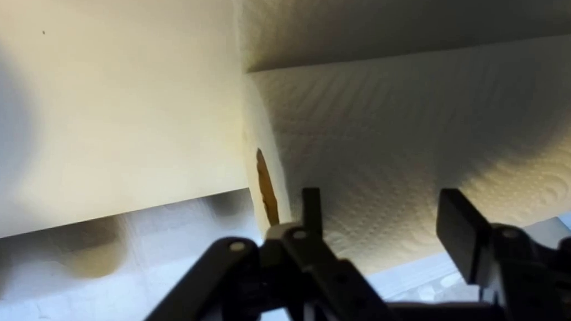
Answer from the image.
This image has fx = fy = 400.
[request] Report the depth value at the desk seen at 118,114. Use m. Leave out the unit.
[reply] 0.202
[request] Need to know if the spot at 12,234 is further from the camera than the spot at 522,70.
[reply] Yes.
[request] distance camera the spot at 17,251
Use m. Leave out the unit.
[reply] 0.251
